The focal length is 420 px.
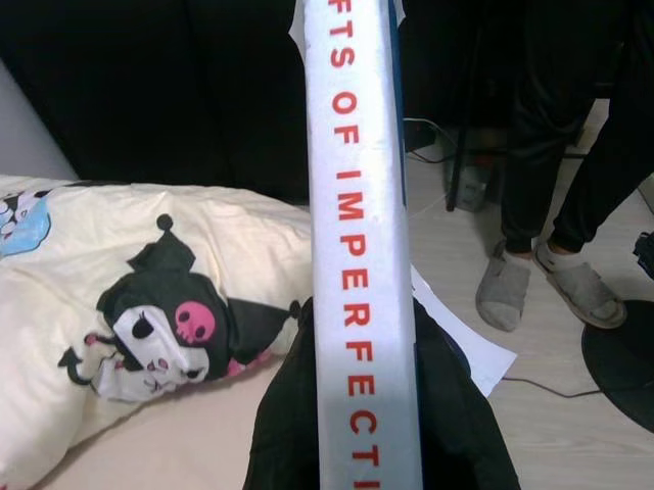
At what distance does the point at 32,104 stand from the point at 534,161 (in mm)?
1228

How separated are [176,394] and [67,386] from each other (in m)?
0.12

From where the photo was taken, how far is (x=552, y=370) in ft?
3.08

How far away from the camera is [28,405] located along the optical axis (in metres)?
0.35

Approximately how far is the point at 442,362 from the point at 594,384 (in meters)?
1.05

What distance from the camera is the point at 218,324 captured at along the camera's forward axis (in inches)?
15.95

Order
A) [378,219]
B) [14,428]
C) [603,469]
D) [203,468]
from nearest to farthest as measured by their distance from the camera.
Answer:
[378,219]
[14,428]
[203,468]
[603,469]

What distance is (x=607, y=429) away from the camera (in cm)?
85.4

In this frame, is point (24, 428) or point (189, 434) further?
point (189, 434)

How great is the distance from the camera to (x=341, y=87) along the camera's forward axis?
0.07m

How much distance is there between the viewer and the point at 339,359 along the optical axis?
64mm

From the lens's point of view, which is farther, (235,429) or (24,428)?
(235,429)

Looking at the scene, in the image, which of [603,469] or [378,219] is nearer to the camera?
[378,219]

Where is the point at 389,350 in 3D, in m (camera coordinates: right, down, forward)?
(0.009, 0.016, 0.062)

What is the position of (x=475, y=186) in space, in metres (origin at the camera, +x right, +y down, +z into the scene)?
(0.419, -0.174, 1.195)

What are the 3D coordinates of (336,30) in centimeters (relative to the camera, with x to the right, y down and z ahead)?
(0.1, -3.7, 7.0)

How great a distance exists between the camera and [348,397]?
0.205 ft

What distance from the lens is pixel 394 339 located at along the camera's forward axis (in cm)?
6.3

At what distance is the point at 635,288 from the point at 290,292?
1056 millimetres

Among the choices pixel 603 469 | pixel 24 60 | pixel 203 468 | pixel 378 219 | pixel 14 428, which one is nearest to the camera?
pixel 378 219

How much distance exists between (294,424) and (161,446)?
0.43 metres

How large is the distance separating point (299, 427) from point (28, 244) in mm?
537

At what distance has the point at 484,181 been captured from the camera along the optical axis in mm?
1182
